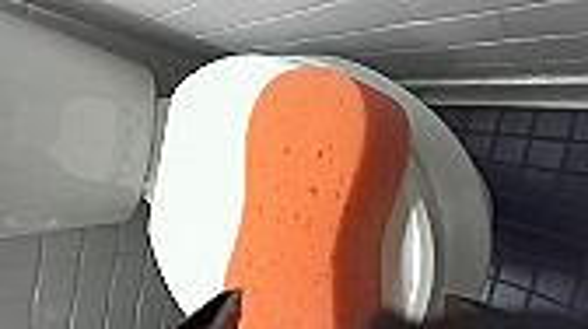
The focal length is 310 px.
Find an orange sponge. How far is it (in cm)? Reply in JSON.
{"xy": [330, 138], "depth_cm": 19.2}
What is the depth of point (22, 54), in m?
0.460
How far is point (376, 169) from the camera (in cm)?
19.2
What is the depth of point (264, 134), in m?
0.236
